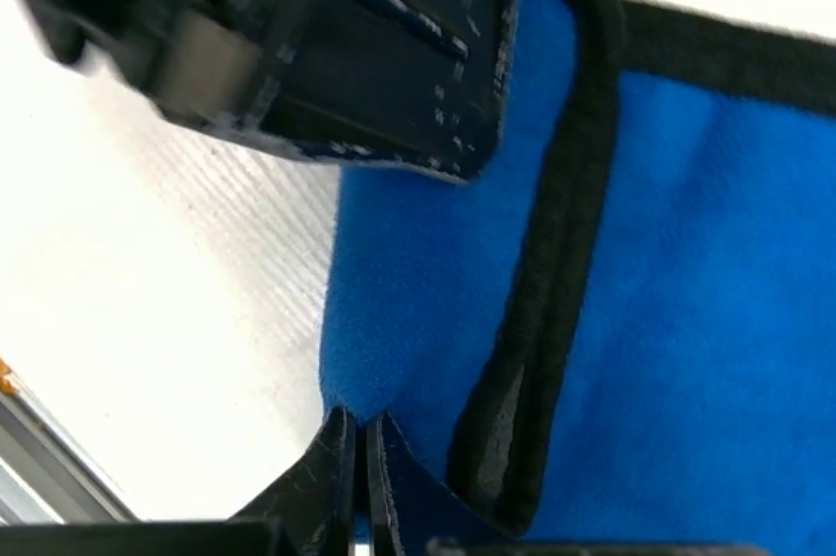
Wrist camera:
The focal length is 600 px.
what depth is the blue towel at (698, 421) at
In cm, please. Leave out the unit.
15.4
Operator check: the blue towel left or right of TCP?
right
